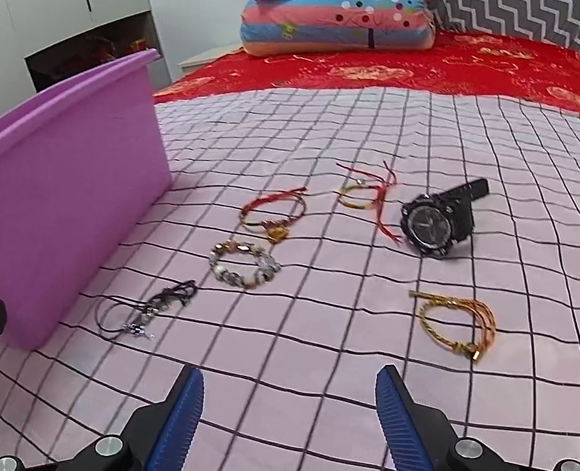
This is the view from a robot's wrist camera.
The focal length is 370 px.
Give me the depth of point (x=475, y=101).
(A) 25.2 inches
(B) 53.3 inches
(A) 25.2 inches

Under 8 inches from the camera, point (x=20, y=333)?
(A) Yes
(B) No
(B) No

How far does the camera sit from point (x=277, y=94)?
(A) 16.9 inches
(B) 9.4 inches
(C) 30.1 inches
(C) 30.1 inches

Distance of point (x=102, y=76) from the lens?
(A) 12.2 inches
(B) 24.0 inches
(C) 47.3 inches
(A) 12.2 inches

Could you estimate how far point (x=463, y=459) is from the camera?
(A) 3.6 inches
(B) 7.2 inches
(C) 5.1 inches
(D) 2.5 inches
(D) 2.5 inches

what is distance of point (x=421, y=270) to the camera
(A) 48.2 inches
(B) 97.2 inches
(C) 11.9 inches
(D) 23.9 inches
(C) 11.9 inches

